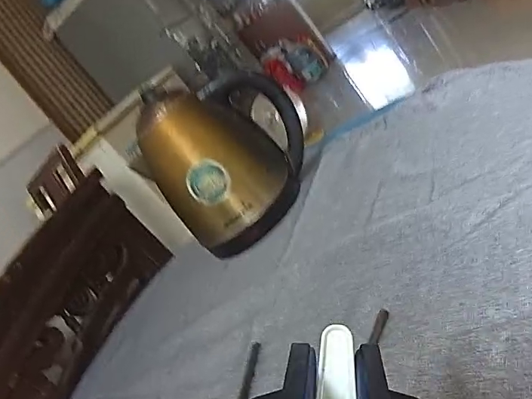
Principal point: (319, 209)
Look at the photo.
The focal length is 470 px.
Using the camera axes x forward, y left, z up, what are the x, y, z coordinates of the kettle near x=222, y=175 in cm?
Answer:
(52.7, 12.2, 7.0)
